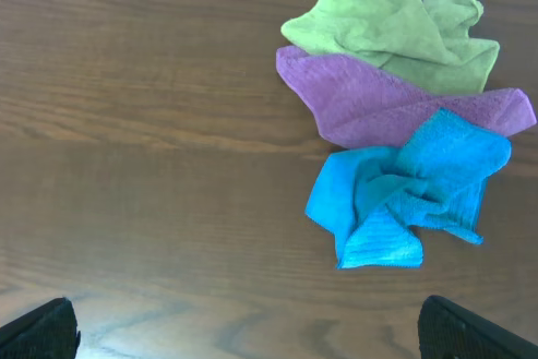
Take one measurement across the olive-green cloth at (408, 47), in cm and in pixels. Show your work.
Real span ≈ 23.9 cm
Edges: (300, 47), (499, 47)
Span in pixels = 499 - 300 = 199 px
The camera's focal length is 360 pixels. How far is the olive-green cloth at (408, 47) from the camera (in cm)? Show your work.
Depth = focal length · real span / span in pixels = 360 · 23.9 / 199 = 43.2 cm
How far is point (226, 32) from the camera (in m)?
0.473
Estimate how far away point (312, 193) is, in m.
0.399
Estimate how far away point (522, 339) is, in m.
0.068
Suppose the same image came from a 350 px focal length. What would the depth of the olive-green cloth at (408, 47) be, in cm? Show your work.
Depth = focal length · real span / span in pixels = 350 · 23.9 / 199 = 42.0 cm
